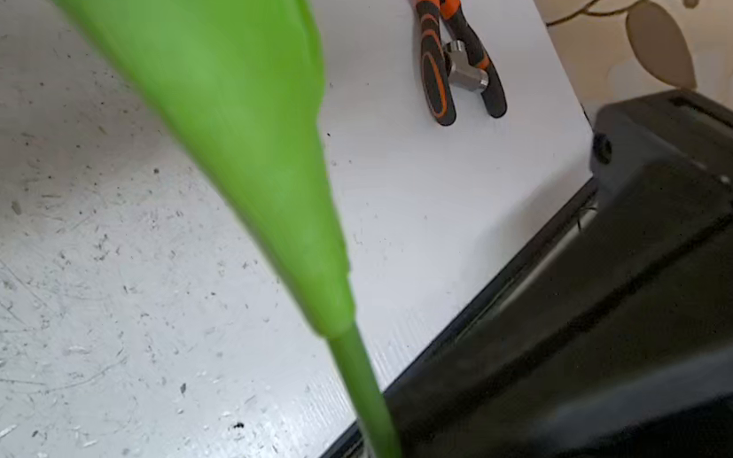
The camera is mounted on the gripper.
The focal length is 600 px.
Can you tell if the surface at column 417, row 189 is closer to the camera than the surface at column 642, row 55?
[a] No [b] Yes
[b] Yes
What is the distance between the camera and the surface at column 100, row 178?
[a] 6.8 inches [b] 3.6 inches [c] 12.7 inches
[c] 12.7 inches
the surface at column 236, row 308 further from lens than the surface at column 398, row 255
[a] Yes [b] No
[b] No
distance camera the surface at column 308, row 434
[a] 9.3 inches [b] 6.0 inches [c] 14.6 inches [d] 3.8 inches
[c] 14.6 inches
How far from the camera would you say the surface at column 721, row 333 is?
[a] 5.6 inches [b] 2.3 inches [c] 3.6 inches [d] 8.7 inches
[c] 3.6 inches
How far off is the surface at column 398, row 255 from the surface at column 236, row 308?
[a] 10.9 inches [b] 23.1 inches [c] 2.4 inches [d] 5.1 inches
[d] 5.1 inches
